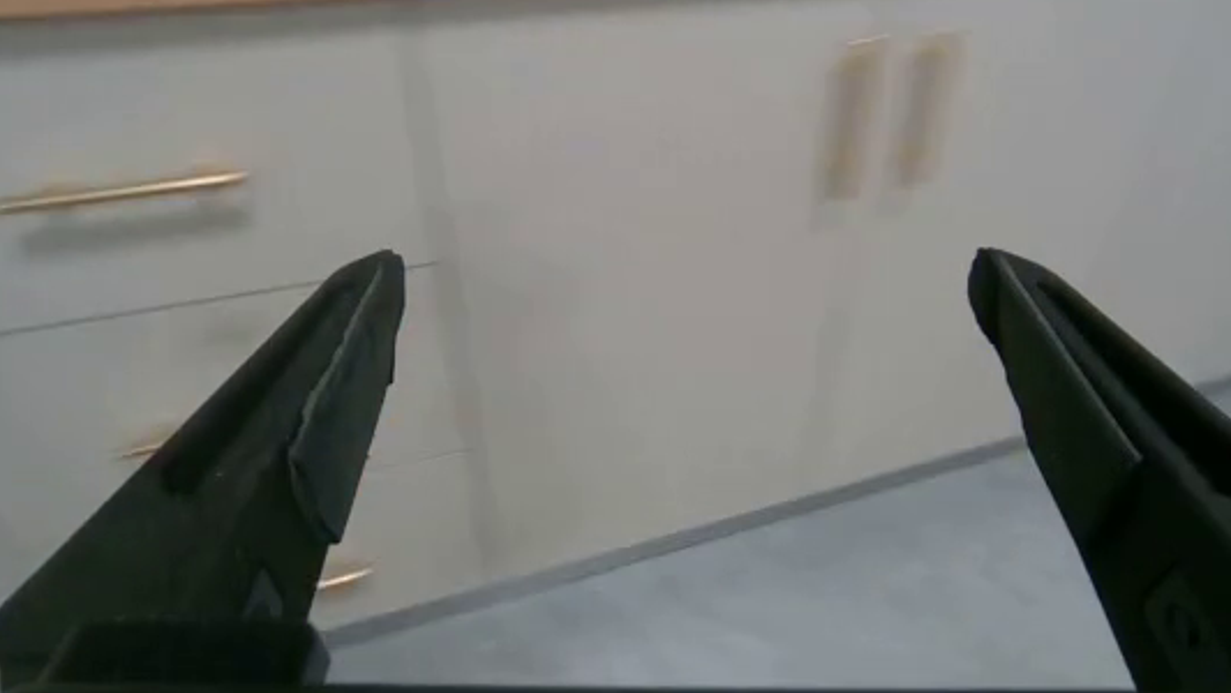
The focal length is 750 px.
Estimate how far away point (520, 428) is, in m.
0.806
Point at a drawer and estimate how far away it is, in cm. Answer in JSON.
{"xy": [88, 105], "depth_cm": 49.4}
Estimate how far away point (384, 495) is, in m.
0.789
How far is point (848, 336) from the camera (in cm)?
92.7
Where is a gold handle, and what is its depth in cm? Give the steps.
Pixel: (934, 61)
Endpoints: (913, 183), (940, 35)
Size in the image = √((940 - 913)² + (183 - 35)²) = 150 px
Physical size ≈ 15.8 cm
Depth = focal length · physical size / size in the image = 750 · 15.8 / 150 = 79.0 cm
